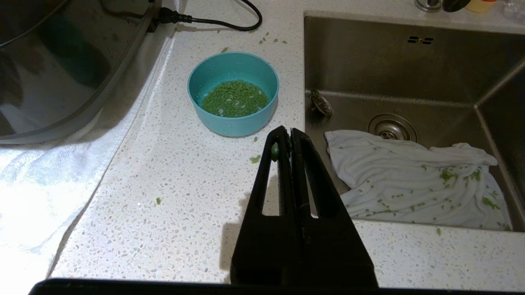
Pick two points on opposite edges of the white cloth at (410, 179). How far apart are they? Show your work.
Real size ≈ 33.3 cm
Edges: (335, 173), (499, 186)
Size in pixels = sqrt((499 - 335)^2 + (186 - 173)^2) = 165 px
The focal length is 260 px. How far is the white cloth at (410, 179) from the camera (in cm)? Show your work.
Distance = focal length * real size / size in pixels = 260 * 33.3 / 165 = 52.5 cm
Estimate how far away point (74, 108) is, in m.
0.243
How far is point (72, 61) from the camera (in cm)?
22.5
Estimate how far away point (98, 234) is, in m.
0.260
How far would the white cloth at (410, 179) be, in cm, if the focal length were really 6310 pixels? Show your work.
Distance = focal length * real size / size in pixels = 6310 * 33.3 / 165 = 1273.5 cm
